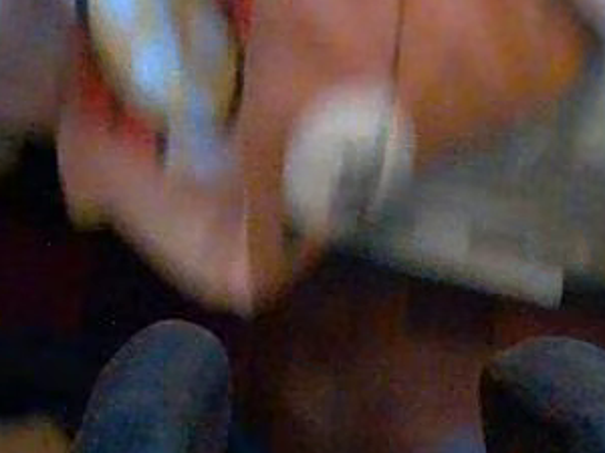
Query: Ranking the spot at pixel (x=111, y=381) and the spot at pixel (x=99, y=139) by distance from the camera, which comes out farther?
Result: The spot at pixel (x=99, y=139)
Query: what depth is the spot at pixel (x=400, y=182) at
Give it in mm. A rough figure will do. Write numbers in words.
Result: Three hundred millimetres
Query: Which of the spot at pixel (x=557, y=417) and the spot at pixel (x=535, y=135) is at the greater distance from the camera?
Result: The spot at pixel (x=535, y=135)
Query: Need depth of the spot at pixel (x=148, y=103) from the camera. Give it in mm. A rough figure will do. Write numbers in words.
Result: Two hundred eighty-eight millimetres
Query: What distance is the spot at pixel (x=184, y=178) from the camera at? Give it in mm. A rough figure will do. Write numbers in words.
Result: Two hundred ninety-seven millimetres
